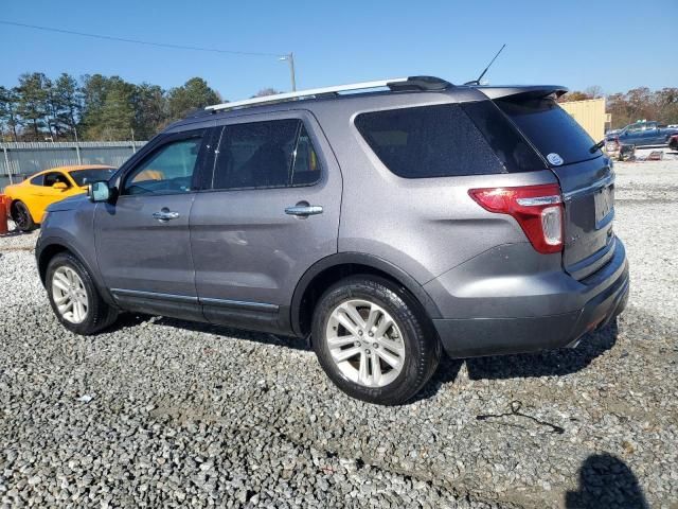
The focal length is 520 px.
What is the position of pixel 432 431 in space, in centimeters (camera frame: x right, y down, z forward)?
(53, 100, 295)

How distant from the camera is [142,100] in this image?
79000 mm

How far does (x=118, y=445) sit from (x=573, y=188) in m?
2.87

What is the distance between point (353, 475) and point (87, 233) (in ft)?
10.5

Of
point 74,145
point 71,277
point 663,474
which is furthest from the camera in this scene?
point 74,145

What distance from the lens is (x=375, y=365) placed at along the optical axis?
10.5 ft

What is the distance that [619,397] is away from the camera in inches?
126

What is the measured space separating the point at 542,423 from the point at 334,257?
152 centimetres

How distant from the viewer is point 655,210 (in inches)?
408

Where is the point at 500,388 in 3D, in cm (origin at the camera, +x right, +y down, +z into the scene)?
(106, 88, 341)

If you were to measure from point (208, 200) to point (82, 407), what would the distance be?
1.60m

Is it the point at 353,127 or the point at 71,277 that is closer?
the point at 353,127

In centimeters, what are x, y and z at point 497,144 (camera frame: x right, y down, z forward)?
(84, -58, 277)

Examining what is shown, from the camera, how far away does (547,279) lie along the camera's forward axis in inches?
106

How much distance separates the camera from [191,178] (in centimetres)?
391

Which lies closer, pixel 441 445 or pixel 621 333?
pixel 441 445

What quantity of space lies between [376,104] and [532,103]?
91cm

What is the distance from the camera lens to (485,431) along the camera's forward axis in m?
2.92

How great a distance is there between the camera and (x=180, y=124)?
408 centimetres

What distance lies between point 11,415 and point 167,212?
1.67 metres

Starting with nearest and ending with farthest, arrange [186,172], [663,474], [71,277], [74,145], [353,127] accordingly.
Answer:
[663,474]
[353,127]
[186,172]
[71,277]
[74,145]

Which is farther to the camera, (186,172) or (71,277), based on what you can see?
(71,277)

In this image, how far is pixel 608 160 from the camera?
3.49 m
